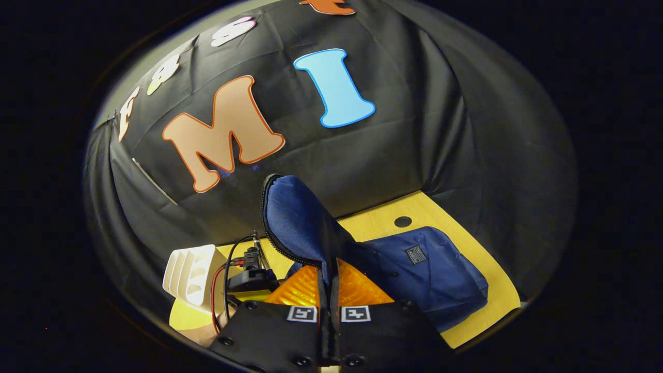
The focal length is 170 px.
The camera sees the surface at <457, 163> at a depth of 47.9 cm.
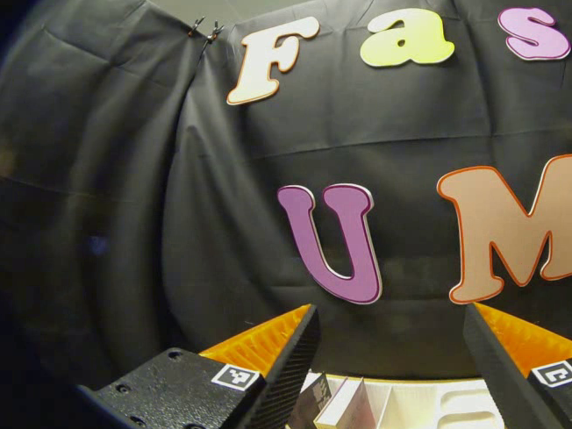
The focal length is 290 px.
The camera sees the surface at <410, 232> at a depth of 50.4 cm.
